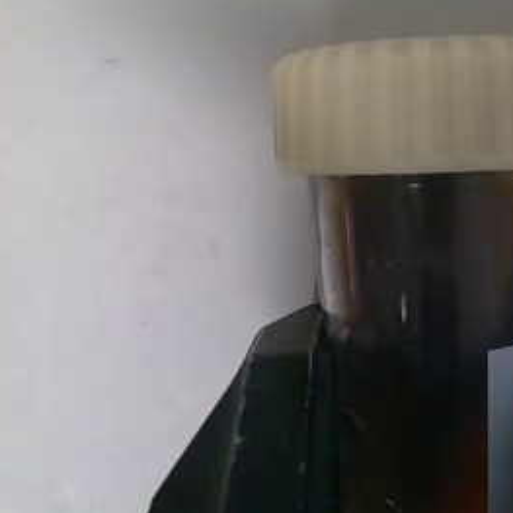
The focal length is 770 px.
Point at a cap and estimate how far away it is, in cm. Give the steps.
Position in the image: (434, 106)
Edge pixels: (431, 38), (435, 173)
Span in pixels = sqrt((435 - 431)**2 + (173 - 38)**2) = 135 px
Actual span ~ 1.2 cm
Distance = focal length * actual span / span in pixels = 770 * 1.2 / 135 = 6.8 cm
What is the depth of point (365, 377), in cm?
7.8
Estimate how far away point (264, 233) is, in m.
0.105
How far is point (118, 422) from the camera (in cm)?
11.3
